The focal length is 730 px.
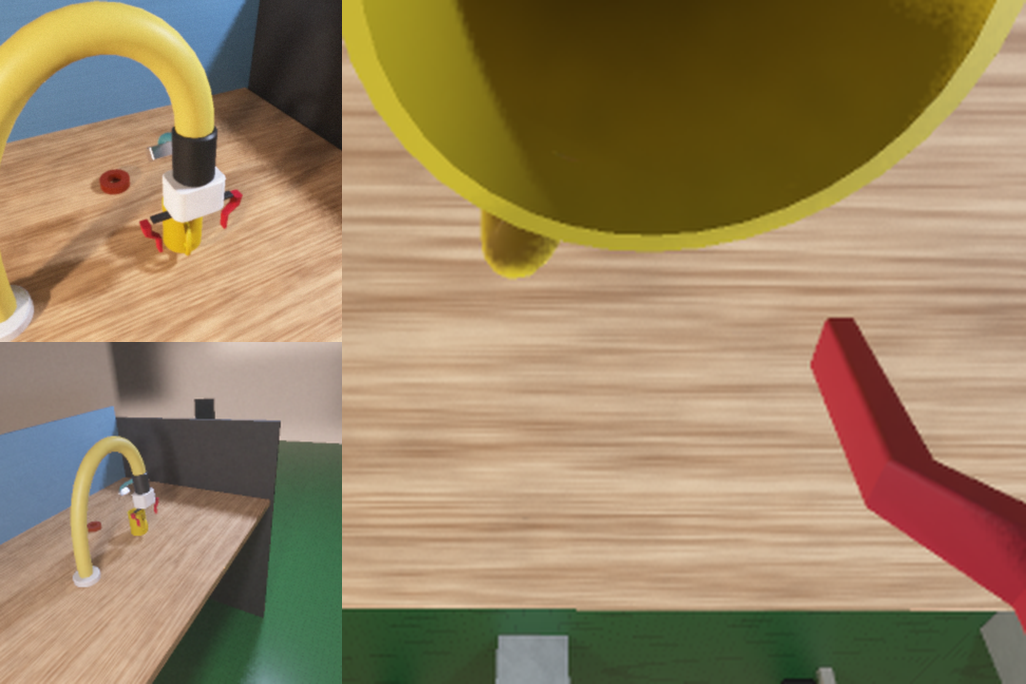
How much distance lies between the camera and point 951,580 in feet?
1.482

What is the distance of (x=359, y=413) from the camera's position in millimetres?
280

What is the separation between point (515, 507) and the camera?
349mm

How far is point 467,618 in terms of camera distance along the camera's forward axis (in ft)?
8.431

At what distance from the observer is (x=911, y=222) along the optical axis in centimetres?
23.7

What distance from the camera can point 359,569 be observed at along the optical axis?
1.259 feet

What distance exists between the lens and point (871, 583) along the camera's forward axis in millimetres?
447

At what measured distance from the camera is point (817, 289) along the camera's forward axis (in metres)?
0.256

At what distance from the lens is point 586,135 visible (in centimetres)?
10.8
